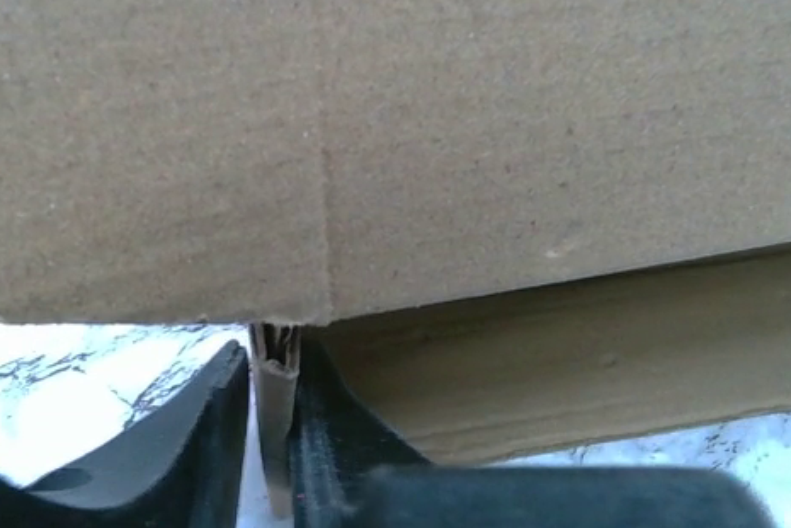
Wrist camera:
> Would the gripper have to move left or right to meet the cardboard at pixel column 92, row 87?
Left
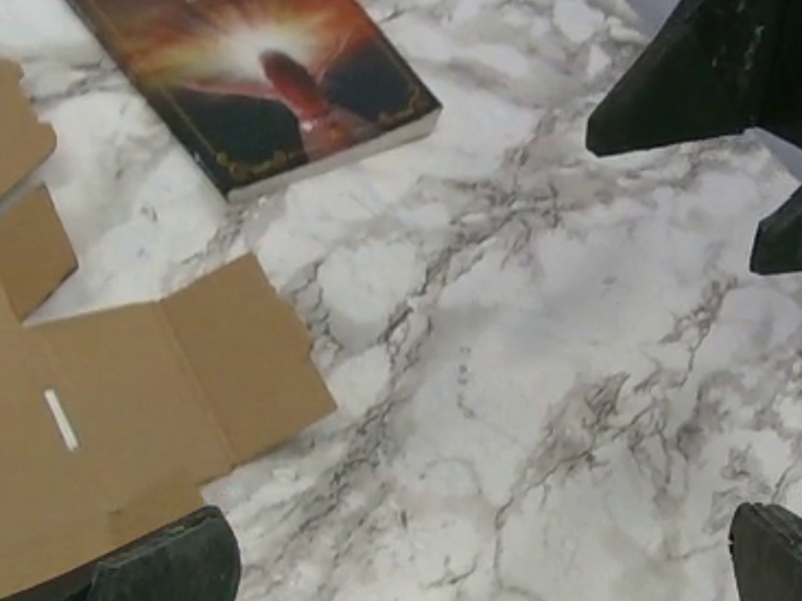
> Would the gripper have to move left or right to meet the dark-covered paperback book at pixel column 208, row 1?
Left
